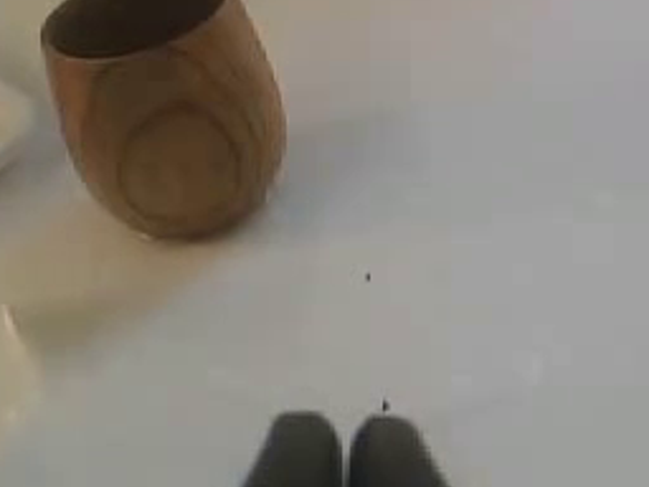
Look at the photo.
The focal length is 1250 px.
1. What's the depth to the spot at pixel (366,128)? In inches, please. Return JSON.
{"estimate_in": 20.0}
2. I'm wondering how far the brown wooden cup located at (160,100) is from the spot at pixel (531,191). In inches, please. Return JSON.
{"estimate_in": 5.3}
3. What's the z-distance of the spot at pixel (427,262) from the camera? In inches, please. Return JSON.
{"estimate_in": 16.8}
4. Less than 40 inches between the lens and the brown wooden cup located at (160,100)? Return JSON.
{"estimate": true}
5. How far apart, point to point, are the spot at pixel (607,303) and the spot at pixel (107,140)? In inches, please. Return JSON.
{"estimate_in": 7.0}
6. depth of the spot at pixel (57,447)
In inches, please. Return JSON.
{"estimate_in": 15.6}
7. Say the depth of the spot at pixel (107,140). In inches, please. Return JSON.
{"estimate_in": 17.0}
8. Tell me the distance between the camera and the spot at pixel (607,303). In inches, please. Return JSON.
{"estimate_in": 15.4}
